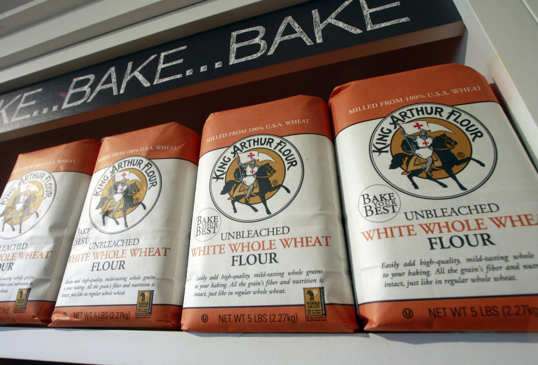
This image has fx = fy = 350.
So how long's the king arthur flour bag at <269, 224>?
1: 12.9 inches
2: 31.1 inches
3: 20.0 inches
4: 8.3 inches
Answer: 4
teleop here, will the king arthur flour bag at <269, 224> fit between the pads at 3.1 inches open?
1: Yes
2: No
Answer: 2
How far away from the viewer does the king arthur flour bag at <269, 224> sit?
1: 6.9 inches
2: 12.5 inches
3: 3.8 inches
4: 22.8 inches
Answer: 2
